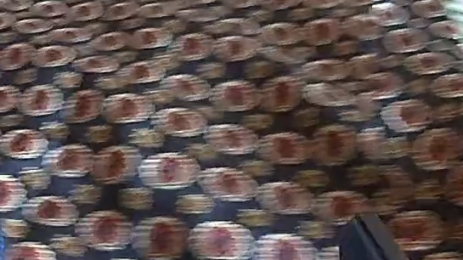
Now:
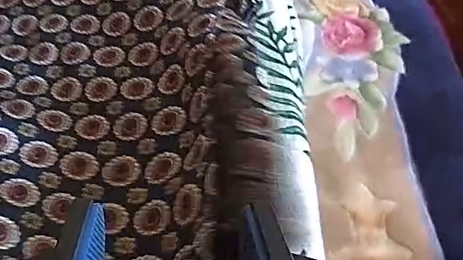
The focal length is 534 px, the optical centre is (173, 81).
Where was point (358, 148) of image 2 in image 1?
out of view
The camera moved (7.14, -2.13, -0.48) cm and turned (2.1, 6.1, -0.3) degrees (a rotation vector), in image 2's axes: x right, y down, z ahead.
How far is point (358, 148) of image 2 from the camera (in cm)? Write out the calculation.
Same point in image 1: out of view, so can't triangulate
Estimated depth ≈ 60.8 cm
